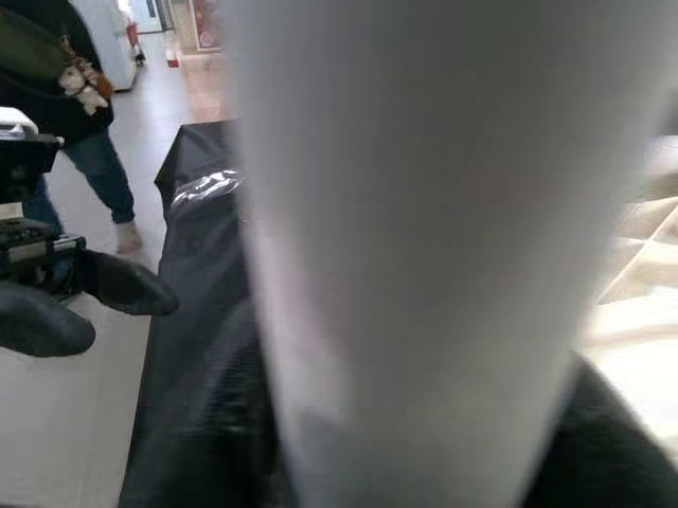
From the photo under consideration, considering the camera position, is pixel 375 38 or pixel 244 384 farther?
pixel 244 384

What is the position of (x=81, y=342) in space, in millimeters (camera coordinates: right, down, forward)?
(-115, 41, 188)

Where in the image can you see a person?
(64, 95)

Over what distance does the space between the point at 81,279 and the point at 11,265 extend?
4.2 cm

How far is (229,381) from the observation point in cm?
6.6

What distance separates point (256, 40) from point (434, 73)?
0.065ft

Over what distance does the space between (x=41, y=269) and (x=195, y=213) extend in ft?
0.622

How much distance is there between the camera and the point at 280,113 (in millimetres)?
48

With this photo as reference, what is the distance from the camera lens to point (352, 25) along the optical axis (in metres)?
0.041

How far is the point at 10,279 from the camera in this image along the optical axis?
0.762 feet

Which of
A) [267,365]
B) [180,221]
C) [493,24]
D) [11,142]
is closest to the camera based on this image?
[493,24]

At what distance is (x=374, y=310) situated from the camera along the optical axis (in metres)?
0.054

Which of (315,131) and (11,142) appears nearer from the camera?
(315,131)

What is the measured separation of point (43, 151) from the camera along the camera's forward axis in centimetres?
24.3

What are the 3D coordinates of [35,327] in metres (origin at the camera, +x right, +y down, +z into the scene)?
(-0.130, 0.033, 0.181)

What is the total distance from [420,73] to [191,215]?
1.365ft

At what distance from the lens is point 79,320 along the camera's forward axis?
0.192m

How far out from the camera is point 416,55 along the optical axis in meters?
0.042
